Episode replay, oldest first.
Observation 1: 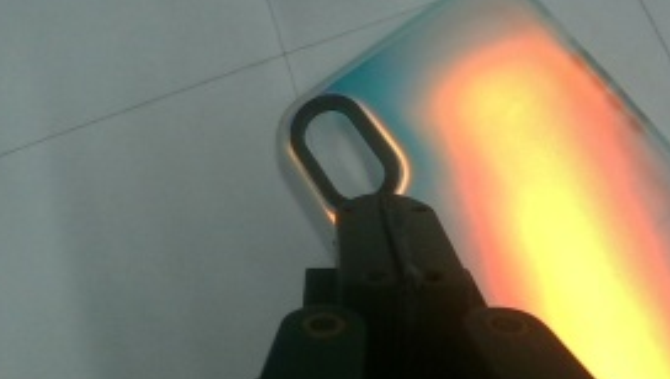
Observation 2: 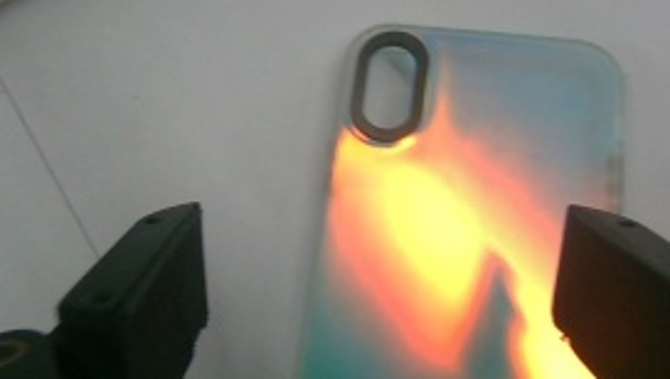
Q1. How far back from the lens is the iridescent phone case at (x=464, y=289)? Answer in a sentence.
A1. The estimated depth of the iridescent phone case at (x=464, y=289) from the camera is 139 mm.

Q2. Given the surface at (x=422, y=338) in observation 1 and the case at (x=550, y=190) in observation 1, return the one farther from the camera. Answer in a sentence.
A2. In terms of distance to the camera, between the surface at (x=422, y=338) in observation 1 and the case at (x=550, y=190) in observation 1 the larger belongs to the case at (x=550, y=190) in observation 1.

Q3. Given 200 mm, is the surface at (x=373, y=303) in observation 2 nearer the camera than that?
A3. yes

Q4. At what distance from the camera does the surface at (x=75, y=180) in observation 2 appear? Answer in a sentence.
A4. Measured from the camera, the surface at (x=75, y=180) in observation 2 is 153 mm away.

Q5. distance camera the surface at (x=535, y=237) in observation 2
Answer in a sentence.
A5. Measured from the camera, the surface at (x=535, y=237) in observation 2 is 142 mm away.

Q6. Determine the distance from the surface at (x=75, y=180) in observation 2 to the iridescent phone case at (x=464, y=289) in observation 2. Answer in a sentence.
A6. The distance from the surface at (x=75, y=180) in observation 2 to the iridescent phone case at (x=464, y=289) in observation 2 is 113 mm.

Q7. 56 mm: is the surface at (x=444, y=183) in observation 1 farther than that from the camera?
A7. yes

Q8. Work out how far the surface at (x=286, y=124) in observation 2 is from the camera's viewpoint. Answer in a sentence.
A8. The estimated depth of the surface at (x=286, y=124) in observation 2 from the camera is 154 mm.

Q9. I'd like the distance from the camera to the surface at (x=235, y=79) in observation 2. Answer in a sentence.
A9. The image puts the surface at (x=235, y=79) in observation 2 at a depth of 159 mm.

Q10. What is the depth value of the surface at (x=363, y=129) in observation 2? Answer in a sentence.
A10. From the lens, the surface at (x=363, y=129) in observation 2 is about 152 mm away.

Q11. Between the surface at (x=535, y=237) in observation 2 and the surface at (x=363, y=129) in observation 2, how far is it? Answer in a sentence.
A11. A string stretched from the surface at (x=363, y=129) in observation 2 to the surface at (x=535, y=237) in observation 2 would measure 55 mm.

